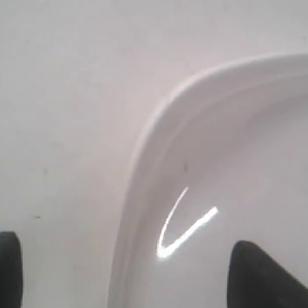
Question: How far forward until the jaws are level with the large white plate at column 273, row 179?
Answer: 4.1 inches

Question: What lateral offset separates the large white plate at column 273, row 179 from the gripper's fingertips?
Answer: 2.9 inches right

